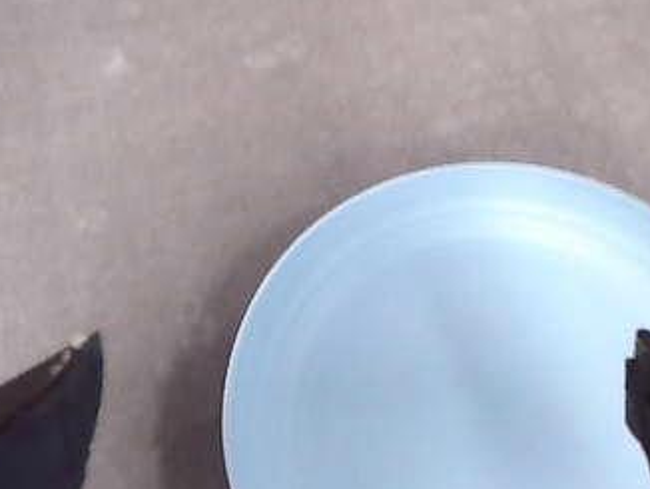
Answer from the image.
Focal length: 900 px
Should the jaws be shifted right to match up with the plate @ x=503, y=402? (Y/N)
Y
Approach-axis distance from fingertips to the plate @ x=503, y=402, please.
The plate @ x=503, y=402 is 17.2 cm ahead.
